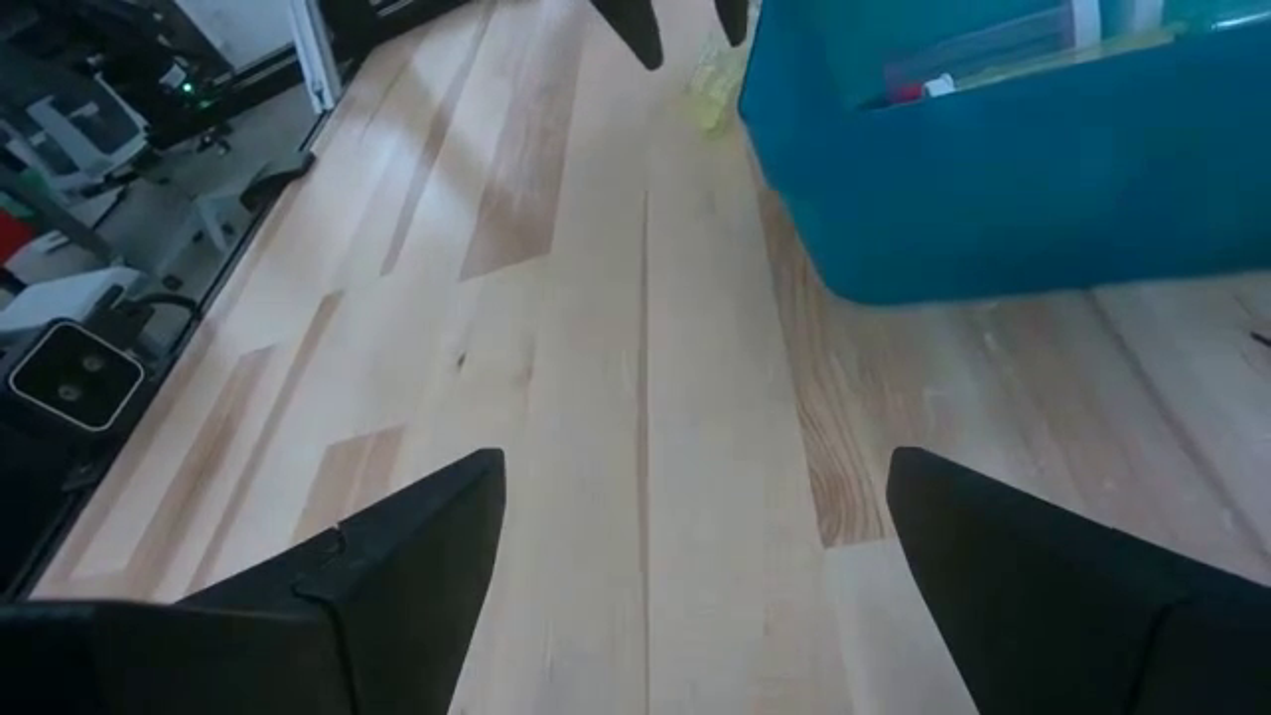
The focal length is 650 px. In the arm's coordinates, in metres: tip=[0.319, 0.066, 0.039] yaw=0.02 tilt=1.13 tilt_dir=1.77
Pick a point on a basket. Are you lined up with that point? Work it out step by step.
Basket: pixel (993, 179)
Spot straight below the gripper: (772, 598)
Offset right in the image ~ 0.069 m
Offset up in the image ~ 0.067 m
Image right, in the arm's axes = (cos(yaw), sin(yaw)) = (cos(0.02), sin(0.02)) = (1.000, 0.020)
Image up, in the arm's axes = (-sin(yaw), cos(yaw)) = (-0.020, 1.000)
Move = offset right * image right + offset up * image up = 0.069 * (1.000, 0.020) + 0.067 * (-0.020, 1.000) = (0.068, 0.068) m
Goal = tip + move = (0.319, 0.066) + (0.068, 0.068) = (0.387, 0.134) m
Length of the move = sqrt(0.068**2 + 0.068**2) = 0.096 m
Lined up (within 0.02 m)? 0.096 >= 0.02, so no
